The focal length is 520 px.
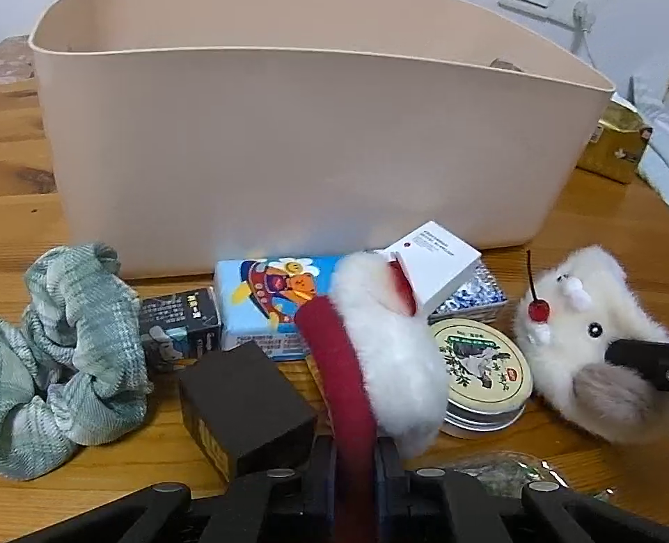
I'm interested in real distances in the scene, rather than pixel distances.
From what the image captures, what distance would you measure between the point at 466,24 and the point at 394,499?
37.1 centimetres

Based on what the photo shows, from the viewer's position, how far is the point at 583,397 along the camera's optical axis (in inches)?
7.38

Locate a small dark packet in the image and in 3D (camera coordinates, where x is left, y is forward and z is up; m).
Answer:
(182, 322), at (0.059, 0.195, -0.019)

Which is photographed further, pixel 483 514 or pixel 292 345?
pixel 292 345

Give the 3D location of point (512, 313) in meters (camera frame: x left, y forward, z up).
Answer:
(-0.093, 0.261, -0.021)

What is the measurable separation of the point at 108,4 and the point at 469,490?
1.139 feet

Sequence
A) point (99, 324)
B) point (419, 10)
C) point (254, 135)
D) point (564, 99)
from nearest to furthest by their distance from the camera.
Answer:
1. point (99, 324)
2. point (254, 135)
3. point (564, 99)
4. point (419, 10)

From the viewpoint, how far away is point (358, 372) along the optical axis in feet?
0.415

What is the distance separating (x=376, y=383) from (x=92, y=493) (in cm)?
11.4

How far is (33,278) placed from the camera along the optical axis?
0.161 meters

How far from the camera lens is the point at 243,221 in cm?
22.1

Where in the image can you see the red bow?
(392, 348)

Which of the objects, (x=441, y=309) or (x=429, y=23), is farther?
(x=429, y=23)

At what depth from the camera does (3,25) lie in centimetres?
53.7

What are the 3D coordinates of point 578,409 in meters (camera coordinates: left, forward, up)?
(-0.101, 0.193, -0.056)

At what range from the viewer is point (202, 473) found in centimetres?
17.2

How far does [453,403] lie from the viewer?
0.617 ft

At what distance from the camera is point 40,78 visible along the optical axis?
0.535ft

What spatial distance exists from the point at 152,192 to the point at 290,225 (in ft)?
0.208
